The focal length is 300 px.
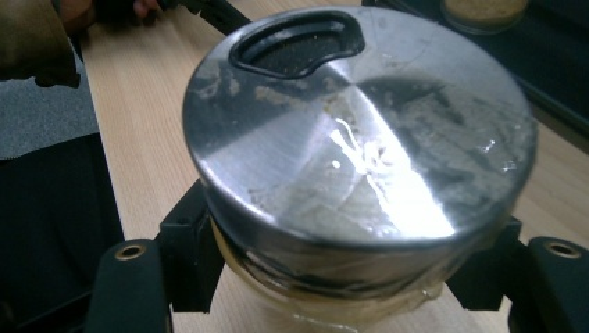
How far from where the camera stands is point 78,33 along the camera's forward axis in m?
0.317

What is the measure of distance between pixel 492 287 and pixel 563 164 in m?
0.198

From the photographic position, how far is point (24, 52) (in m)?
0.284

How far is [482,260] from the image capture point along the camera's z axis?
7.2 cm

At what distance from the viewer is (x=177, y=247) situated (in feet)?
0.231

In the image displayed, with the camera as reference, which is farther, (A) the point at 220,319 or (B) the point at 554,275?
(A) the point at 220,319

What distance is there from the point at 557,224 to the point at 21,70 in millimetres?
462

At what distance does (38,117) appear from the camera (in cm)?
102.8

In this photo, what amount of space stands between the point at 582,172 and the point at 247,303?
23.7 cm

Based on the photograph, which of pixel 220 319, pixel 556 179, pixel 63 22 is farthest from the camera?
pixel 63 22

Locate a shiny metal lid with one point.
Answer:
[357, 158]

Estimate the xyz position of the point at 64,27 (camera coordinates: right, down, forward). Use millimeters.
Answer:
(-229, -139, 299)

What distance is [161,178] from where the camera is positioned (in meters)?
0.213

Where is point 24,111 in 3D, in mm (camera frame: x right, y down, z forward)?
(-937, -191, 1042)

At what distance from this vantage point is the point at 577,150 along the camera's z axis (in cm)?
21.9

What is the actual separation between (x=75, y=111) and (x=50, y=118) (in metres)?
0.078

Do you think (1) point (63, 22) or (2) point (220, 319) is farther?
(1) point (63, 22)

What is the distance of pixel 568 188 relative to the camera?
198mm
